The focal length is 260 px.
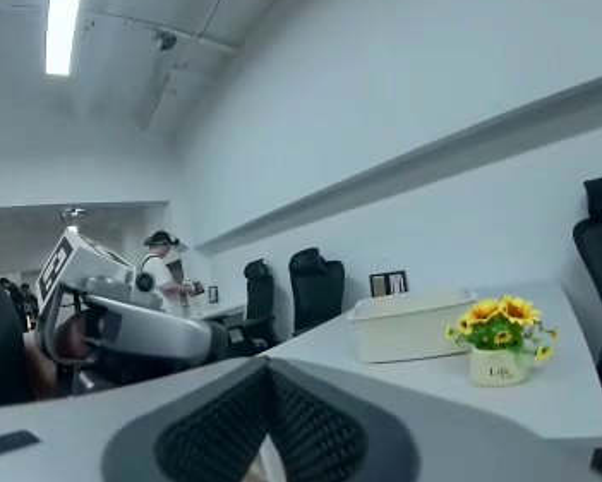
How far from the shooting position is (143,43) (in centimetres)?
160.7

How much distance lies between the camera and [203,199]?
7.905 ft

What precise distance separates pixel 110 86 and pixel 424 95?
8.850 ft

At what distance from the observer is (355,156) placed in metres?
1.284

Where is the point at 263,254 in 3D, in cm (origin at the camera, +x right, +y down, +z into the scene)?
(-31.1, 11.4, 211.2)

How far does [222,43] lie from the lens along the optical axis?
176.4 cm

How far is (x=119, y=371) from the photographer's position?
0.147m

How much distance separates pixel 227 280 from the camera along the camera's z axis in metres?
2.551

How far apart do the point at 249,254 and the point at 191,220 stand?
901 millimetres

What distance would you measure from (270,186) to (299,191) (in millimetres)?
271

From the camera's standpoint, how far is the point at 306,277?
165.8cm

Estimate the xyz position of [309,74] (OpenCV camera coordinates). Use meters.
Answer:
(0.066, -1.002, 1.401)

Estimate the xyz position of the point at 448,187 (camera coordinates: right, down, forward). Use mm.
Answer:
(695, -245, 1130)

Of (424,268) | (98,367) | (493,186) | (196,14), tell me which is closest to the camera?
(98,367)

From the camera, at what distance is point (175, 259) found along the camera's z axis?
322.8 cm

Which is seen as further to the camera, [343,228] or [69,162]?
[69,162]

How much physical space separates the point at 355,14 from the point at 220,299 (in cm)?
271.2

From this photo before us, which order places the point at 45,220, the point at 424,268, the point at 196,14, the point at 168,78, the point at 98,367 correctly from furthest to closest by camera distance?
the point at 45,220 > the point at 168,78 > the point at 196,14 > the point at 424,268 > the point at 98,367

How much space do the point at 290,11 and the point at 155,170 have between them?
208.9cm

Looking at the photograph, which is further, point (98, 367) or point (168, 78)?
point (168, 78)

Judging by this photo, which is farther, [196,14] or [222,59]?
[222,59]

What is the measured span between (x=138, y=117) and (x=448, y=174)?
3072 mm

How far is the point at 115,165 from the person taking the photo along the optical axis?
2249mm
